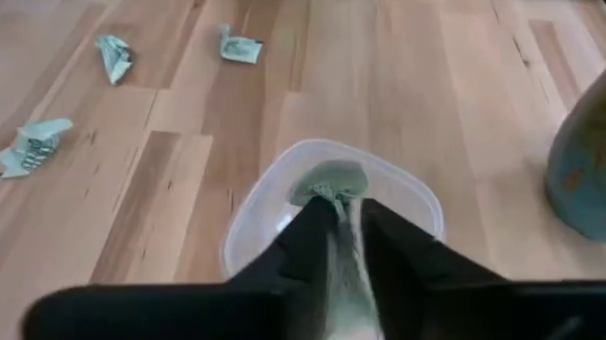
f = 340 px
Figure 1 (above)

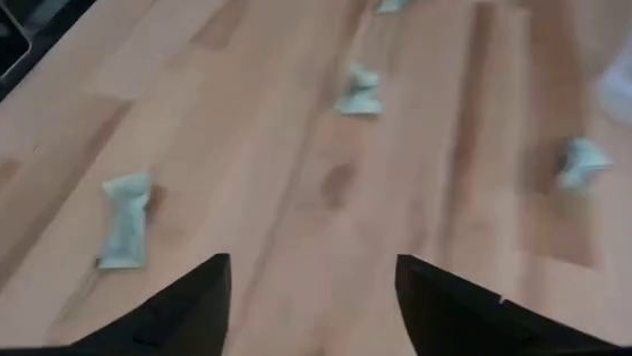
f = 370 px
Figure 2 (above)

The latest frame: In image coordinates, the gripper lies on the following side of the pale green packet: right.
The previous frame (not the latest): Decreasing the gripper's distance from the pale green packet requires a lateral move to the left.
